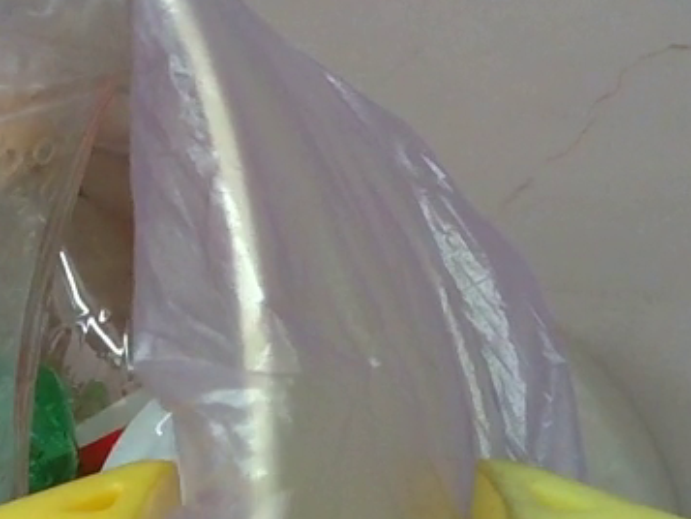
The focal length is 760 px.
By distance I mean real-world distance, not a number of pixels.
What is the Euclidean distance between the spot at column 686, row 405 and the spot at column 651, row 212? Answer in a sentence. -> The segment joining the spot at column 686, row 405 and the spot at column 651, row 212 has a length of 3.4 inches.
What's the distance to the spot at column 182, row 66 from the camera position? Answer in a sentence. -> The estimated depth of the spot at column 182, row 66 from the camera is 3.4 inches.
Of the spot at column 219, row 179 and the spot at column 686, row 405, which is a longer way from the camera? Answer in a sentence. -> Ranking the spot at column 219, row 179 and the spot at column 686, row 405 by depth, the farther comes out as the spot at column 686, row 405.
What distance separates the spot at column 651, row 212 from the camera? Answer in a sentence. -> Along the camera's viewing axis, the spot at column 651, row 212 is 13.8 inches out.
